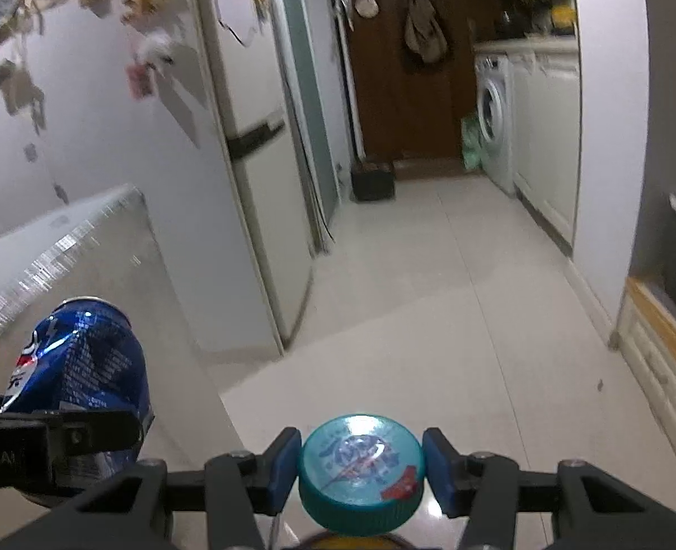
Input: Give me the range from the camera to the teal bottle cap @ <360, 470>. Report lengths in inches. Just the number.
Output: 4.4
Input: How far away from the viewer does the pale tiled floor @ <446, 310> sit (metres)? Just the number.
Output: 1.438
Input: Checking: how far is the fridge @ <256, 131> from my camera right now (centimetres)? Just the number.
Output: 119.1
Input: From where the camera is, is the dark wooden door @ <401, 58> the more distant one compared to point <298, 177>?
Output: Yes.
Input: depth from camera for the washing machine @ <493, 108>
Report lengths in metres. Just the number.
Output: 2.172
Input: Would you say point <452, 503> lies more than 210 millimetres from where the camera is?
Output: No.
